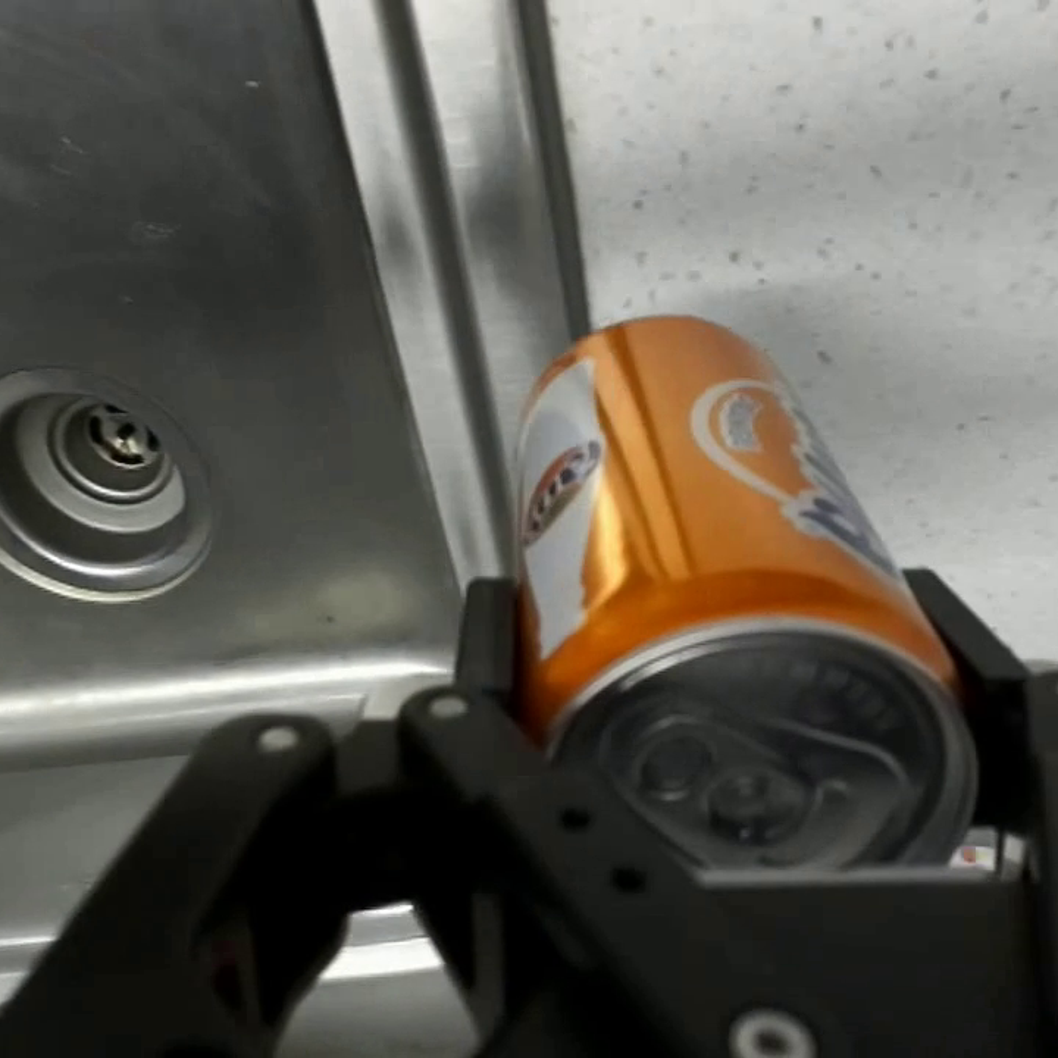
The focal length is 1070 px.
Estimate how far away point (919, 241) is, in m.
0.260
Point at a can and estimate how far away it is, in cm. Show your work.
Pixel: (738, 678)
Endpoints: (520, 593), (908, 593)
Apparent size = 908 - 520 = 388 px
Physical size: about 5.2 cm
Distance = focal length * physical size / apparent size = 1070 * 5.2 / 388 = 14.3 cm
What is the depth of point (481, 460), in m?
0.295
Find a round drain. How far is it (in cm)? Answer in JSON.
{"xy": [72, 465], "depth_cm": 48.3}
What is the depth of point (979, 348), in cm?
27.5
